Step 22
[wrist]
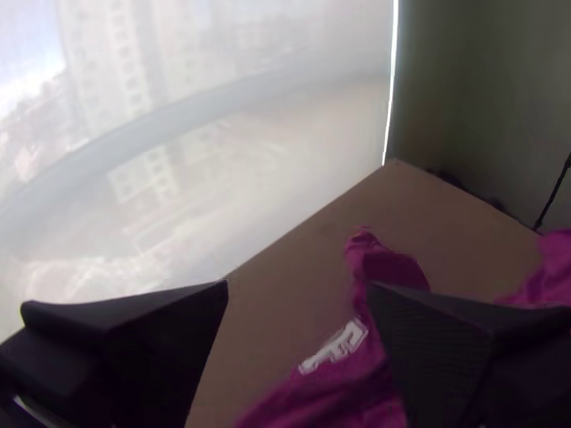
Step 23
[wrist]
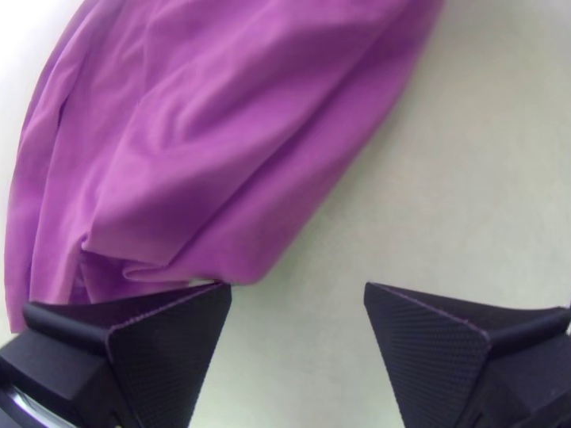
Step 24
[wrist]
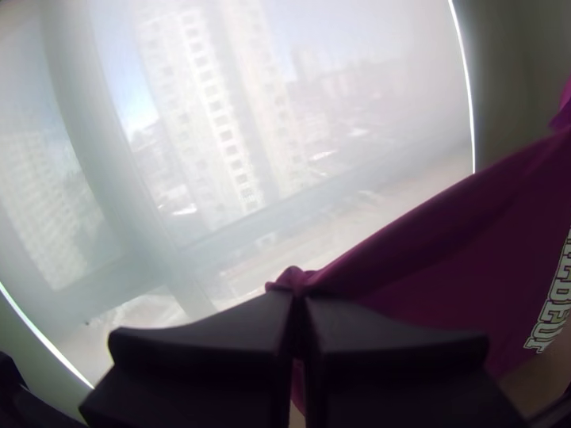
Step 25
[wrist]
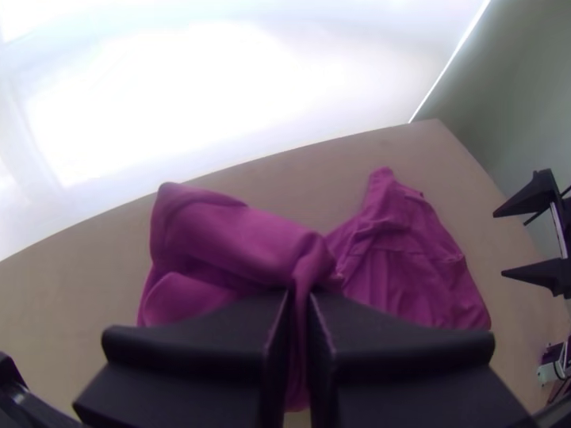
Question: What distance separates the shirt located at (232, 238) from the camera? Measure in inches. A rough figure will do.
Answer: 4 in

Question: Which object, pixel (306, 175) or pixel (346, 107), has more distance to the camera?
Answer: Pixel (346, 107)

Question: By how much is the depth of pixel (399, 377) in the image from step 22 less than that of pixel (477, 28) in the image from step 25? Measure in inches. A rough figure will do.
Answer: 22 in

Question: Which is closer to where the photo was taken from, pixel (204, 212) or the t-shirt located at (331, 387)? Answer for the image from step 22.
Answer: The t-shirt located at (331, 387)

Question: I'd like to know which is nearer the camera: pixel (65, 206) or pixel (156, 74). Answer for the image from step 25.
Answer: Pixel (156, 74)

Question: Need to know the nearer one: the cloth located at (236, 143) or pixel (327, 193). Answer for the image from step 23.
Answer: The cloth located at (236, 143)

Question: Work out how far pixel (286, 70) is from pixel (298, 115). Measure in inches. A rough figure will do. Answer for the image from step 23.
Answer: 1 in

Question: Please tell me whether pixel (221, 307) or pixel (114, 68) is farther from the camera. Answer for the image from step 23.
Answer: Pixel (114, 68)

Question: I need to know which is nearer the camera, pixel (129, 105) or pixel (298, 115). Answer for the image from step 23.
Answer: Pixel (298, 115)

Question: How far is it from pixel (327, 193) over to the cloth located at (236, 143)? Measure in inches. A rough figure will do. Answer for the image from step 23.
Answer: 2 in

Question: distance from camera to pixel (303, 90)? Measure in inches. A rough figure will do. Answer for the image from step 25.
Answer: 25 in

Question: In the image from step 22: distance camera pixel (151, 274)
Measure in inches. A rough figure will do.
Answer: 22 in

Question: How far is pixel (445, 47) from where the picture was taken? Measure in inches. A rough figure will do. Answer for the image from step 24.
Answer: 32 in

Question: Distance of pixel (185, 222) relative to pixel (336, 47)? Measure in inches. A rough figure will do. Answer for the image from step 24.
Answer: 25 in

